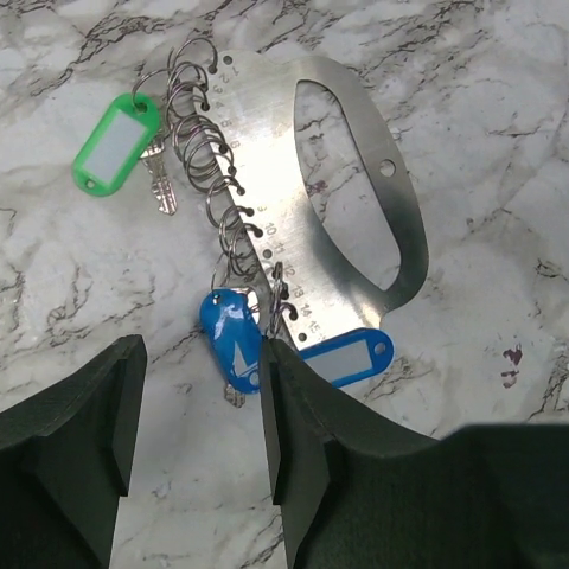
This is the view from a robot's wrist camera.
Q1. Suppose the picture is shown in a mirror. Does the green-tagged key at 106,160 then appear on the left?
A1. No.

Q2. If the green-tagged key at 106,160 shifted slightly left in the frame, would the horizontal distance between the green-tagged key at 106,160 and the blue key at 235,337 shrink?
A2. No.

